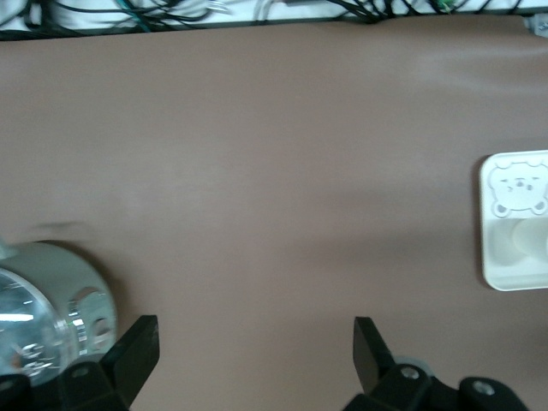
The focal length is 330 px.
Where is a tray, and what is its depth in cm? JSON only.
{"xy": [487, 258], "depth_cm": 53.4}
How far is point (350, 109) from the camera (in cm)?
52.8
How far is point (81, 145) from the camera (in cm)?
52.6
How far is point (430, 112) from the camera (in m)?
0.53
